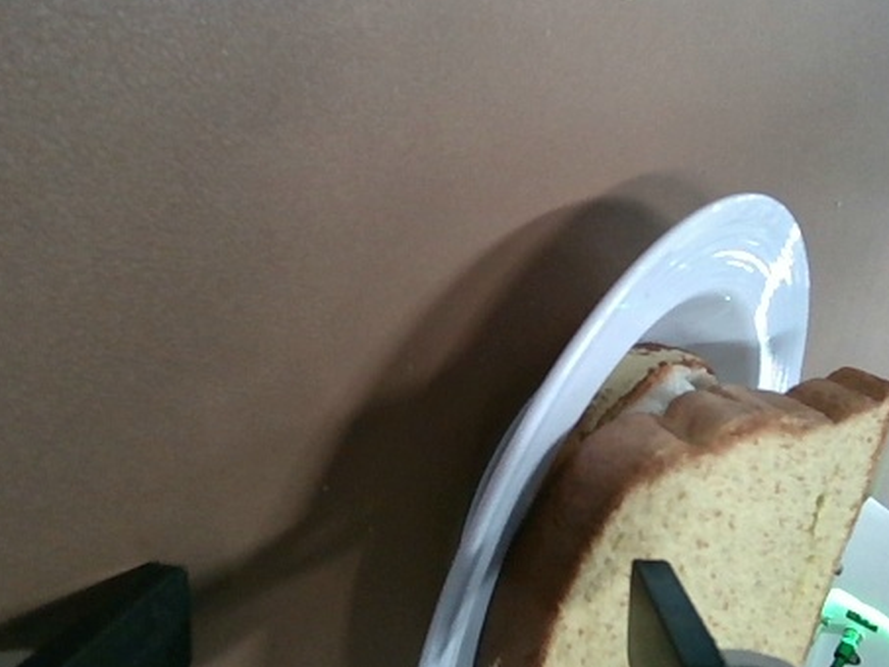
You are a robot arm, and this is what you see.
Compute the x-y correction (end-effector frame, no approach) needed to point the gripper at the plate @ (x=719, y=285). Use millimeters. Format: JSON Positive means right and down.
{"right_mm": 88, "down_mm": -65}
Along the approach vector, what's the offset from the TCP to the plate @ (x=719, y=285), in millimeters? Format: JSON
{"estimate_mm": 64}
